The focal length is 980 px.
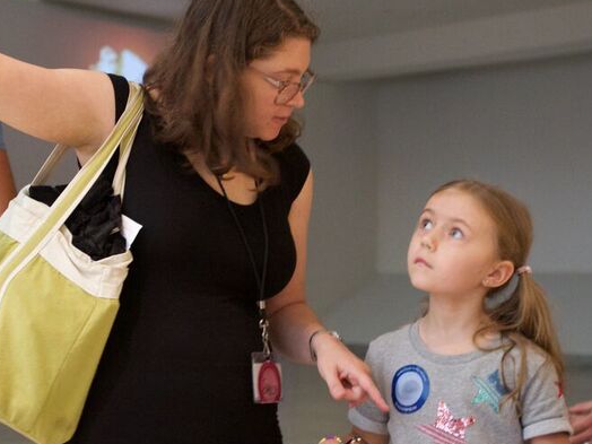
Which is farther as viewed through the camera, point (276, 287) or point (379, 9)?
point (379, 9)

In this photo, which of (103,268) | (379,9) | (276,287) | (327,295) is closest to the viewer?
(103,268)

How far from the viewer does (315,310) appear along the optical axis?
9.34 meters

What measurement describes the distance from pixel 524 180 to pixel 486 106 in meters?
0.81

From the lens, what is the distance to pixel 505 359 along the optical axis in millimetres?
1553

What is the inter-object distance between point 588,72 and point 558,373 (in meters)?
7.90

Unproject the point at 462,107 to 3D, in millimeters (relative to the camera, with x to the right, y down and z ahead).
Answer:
(1636, -1130, 9784)

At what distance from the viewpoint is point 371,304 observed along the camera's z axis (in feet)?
31.6

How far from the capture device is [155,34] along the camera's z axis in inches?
294

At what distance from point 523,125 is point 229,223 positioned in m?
8.41

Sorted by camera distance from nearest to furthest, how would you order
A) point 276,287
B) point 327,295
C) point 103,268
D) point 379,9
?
point 103,268
point 276,287
point 379,9
point 327,295

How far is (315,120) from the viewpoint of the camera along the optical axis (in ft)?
30.4

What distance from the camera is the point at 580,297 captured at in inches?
345

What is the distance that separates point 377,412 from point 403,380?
0.08 m

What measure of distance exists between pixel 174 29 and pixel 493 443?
2.57 ft

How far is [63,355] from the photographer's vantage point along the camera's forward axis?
1249mm

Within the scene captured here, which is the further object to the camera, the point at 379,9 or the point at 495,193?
the point at 379,9

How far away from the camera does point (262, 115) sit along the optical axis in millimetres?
1401

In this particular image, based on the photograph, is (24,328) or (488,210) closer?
(24,328)

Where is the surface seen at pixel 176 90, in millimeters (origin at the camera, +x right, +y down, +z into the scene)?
(-166, -182, 1346)

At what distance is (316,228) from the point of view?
929cm

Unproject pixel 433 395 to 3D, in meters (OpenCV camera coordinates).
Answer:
(0.21, 0.27, 1.57)

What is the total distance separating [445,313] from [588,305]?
24.2 ft
